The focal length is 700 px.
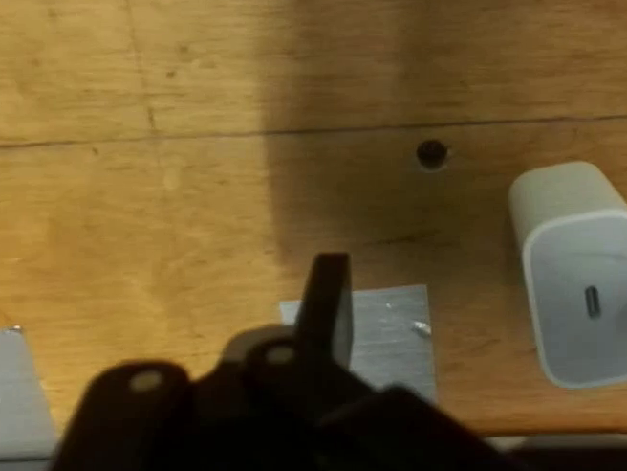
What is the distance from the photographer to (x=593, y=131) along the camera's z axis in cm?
18.1

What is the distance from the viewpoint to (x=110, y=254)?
0.727 feet

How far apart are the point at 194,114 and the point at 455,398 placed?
0.376ft

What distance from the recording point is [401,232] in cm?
20.1

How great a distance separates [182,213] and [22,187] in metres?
0.047

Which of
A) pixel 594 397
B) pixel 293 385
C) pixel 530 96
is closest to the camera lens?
pixel 293 385

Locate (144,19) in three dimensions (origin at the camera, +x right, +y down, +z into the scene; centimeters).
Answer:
(-4.4, -5.7, 19.7)

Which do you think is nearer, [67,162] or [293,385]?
[293,385]

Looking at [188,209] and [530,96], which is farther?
[188,209]

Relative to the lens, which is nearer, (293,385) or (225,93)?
(293,385)

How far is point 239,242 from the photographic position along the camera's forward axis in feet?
0.696

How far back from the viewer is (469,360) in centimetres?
21.0

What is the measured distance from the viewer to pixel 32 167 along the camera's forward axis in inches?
8.57

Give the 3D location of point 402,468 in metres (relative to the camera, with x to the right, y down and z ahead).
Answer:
(0.010, 0.027, 0.080)

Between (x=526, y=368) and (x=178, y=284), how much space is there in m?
0.108

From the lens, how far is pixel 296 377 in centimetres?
10.6

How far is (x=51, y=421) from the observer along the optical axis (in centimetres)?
24.5

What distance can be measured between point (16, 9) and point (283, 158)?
0.080m

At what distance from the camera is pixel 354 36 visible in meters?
0.187

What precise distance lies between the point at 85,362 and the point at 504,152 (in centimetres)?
14.6

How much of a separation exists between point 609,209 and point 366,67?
7.8 centimetres

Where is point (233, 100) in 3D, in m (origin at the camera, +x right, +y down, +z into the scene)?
(-0.021, -0.037, 0.199)

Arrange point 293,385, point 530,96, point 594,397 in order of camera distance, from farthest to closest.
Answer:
point 594,397 > point 530,96 > point 293,385
